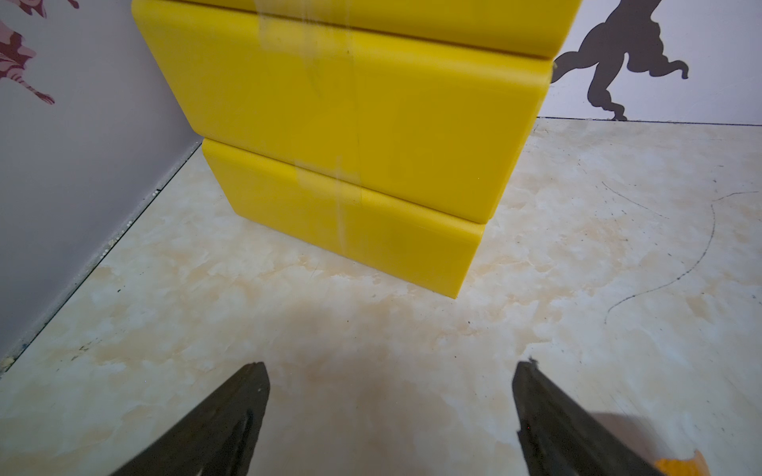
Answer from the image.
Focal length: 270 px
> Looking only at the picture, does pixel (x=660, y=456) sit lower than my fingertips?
yes
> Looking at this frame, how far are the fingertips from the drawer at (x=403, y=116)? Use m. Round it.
0.10 meters
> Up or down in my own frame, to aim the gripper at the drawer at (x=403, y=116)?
up
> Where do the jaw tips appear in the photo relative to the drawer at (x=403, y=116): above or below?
below
